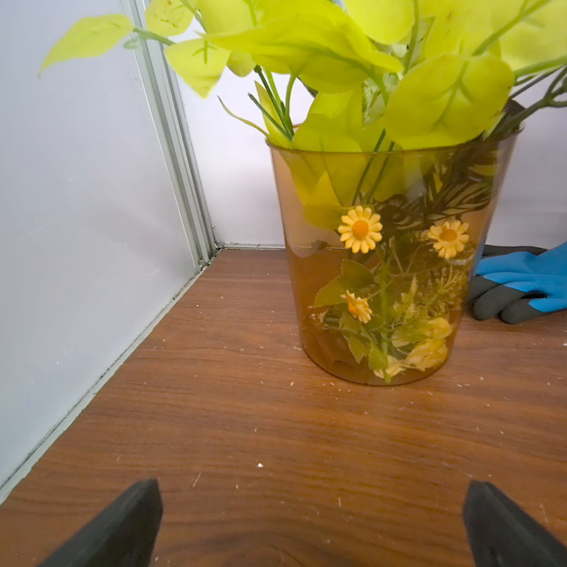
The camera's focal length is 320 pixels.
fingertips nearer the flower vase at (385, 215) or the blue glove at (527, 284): flower vase
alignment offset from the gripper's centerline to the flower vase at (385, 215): right 47 mm and up 48 mm
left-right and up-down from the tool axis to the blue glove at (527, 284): right 217 mm and down 34 mm
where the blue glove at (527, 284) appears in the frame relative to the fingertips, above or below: above
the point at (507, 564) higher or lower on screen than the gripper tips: lower
